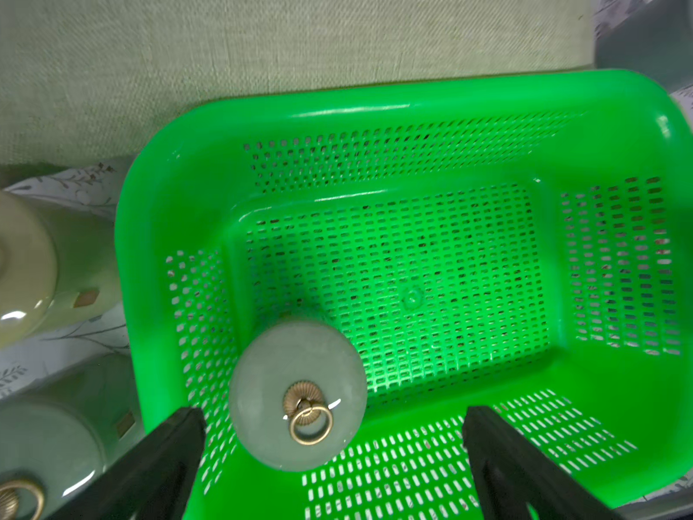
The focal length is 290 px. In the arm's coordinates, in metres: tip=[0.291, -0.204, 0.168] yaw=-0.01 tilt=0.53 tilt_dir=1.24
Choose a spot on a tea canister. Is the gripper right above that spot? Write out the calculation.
Tea canister: at (297, 391)
Spot straight below the gripper: (320, 357)
Error right in the picture ≈ -0.013 m
Error up in the picture ≈ -0.015 m
Picture right, in the arm's axes = (cos(yaw), sin(yaw)) = (cos(-0.01), sin(-0.01)) = (1.000, -0.010)
Picture up, in the arm's axes = (-sin(yaw), cos(yaw)) = (0.010, 1.000)
Move = error right × picture right + error up × picture up = -0.013 × (1.000, -0.010) + (-0.015) × (0.010, 1.000) = (-0.013, -0.015) m
Target = tip + move = (0.291, -0.204) + (-0.013, -0.015) = (0.278, -0.219) m
Distance to move = √((-0.013)² + (-0.015)²) = 0.01985 m
Lined up (within 0.02 m)? 0.01985 < 0.02, so yes
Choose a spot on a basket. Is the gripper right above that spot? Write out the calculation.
Basket: at (441, 96)
Spot straight below the gripper: (320, 357)
Error right in the picture ≈ 0.073 m
Error up in the picture ≈ 0.142 m
Picture right, in the arm's axes = (cos(yaw), sin(yaw)) = (cos(-0.01), sin(-0.01)) = (1.000, -0.010)
Picture up, in the arm's axes = (-sin(yaw), cos(yaw)) = (0.010, 1.000)
Move = error right × picture right + error up × picture up = 0.073 × (1.000, -0.010) + 0.142 × (0.010, 1.000) = (0.074, 0.141) m
Target = tip + move = (0.291, -0.204) + (0.074, 0.141) = (0.365, -0.063) m
Distance to move = √(0.074² + 0.141²) = 0.159 m
Lined up (within 0.02 m)? 0.159 ≥ 0.02, so no
